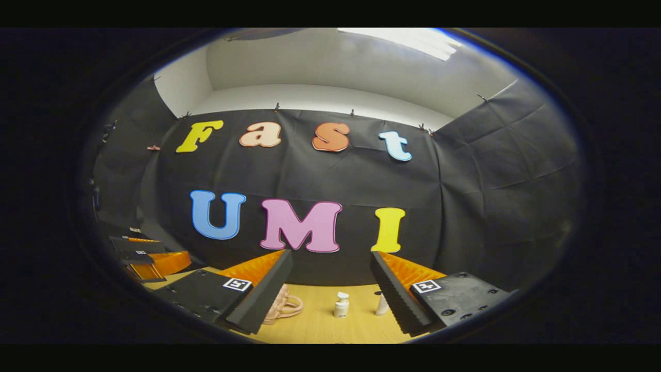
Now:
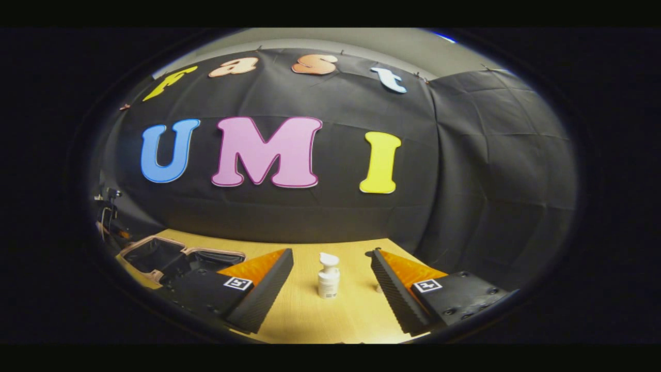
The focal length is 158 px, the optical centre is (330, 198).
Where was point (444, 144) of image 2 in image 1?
[446, 203]
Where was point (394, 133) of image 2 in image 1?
[399, 206]
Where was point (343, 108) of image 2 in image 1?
[358, 189]
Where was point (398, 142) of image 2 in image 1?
[403, 213]
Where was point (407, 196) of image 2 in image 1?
[412, 251]
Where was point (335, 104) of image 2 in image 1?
[351, 186]
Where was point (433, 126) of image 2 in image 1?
[436, 187]
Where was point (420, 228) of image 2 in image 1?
hidden
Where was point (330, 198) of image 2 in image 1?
[349, 260]
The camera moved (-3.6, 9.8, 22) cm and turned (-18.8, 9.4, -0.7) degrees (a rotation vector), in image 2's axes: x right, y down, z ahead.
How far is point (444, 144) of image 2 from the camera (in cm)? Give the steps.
Match in image 1: (446, 203)
Lens distortion: too large to triangulate
Depth by eye ~ 63.5 cm
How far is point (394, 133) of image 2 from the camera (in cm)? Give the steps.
Match in image 1: (399, 206)
Lens distortion: too large to triangulate
Depth by eye ~ 58.0 cm
